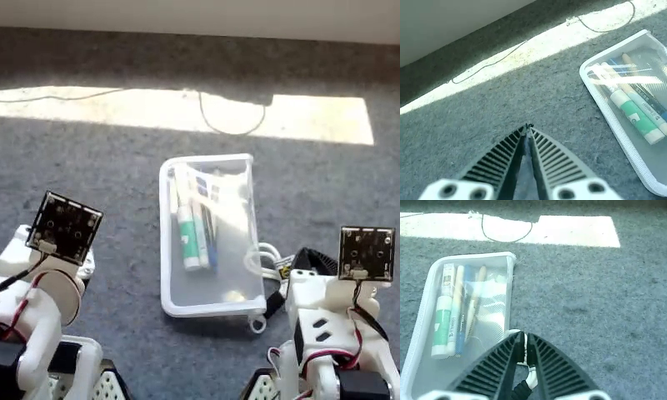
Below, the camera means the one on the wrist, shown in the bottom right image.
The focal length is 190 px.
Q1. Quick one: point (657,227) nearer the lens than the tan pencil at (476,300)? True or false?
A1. false

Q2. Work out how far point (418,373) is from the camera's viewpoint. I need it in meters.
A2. 0.238 m

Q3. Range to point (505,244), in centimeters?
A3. 34.1 cm

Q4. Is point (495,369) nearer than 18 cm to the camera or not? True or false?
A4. true

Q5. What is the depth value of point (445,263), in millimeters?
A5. 320 mm

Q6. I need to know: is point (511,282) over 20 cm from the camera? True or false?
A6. true

